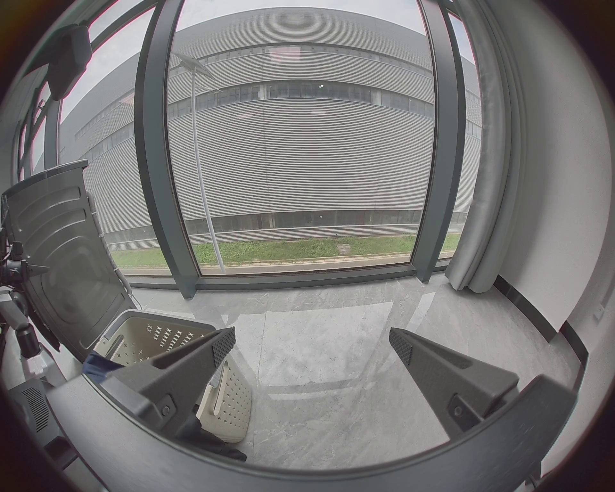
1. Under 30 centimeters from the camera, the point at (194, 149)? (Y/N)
N
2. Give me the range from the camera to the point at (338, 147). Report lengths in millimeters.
715 millimeters
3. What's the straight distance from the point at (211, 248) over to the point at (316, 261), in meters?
0.629 meters
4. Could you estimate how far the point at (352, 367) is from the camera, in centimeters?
53.8 centimeters
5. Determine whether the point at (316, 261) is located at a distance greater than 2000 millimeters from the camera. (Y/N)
N
